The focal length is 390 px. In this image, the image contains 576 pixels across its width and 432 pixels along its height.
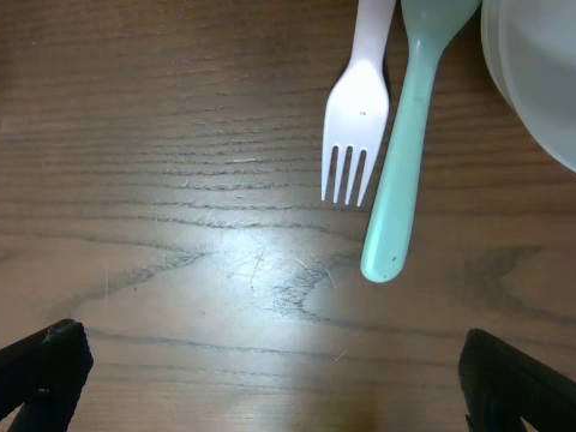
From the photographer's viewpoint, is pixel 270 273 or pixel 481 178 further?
pixel 270 273

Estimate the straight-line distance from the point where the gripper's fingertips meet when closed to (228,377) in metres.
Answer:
0.15

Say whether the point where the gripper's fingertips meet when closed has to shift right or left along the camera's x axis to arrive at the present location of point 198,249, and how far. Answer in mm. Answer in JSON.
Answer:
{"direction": "left", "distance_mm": 41}

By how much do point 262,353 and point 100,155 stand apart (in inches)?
5.40

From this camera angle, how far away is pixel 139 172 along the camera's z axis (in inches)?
7.20

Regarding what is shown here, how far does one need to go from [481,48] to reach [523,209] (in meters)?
0.07

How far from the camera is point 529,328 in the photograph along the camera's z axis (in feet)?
0.67

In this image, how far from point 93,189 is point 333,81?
12.5cm

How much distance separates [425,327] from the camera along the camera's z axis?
20.8cm

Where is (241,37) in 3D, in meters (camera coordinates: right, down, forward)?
(-0.019, -0.073, 0.157)

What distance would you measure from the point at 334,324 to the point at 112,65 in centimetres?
16.7

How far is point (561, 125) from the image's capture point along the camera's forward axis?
0.512 ft

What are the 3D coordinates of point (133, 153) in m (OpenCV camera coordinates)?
(-0.073, -0.030, 0.179)

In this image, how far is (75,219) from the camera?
19.5 cm

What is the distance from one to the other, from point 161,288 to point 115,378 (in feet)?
0.26

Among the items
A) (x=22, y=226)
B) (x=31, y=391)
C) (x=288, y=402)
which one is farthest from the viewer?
(x=288, y=402)

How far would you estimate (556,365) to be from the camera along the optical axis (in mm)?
213

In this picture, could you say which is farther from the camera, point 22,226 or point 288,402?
point 288,402

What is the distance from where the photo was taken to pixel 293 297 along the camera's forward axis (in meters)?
0.21

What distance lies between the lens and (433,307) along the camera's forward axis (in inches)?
8.01

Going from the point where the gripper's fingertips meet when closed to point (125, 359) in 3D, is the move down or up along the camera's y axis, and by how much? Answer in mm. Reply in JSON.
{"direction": "down", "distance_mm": 53}

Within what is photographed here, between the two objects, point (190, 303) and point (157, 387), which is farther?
point (157, 387)

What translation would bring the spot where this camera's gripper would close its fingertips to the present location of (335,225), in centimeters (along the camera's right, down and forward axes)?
(2.7, -3.0, 9.3)

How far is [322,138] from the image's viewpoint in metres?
0.17

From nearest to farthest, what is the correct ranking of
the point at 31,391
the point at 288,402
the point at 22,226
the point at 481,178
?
the point at 31,391 < the point at 481,178 < the point at 22,226 < the point at 288,402

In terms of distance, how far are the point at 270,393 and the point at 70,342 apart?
169mm

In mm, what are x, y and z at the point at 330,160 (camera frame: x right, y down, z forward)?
(19, -25, 174)
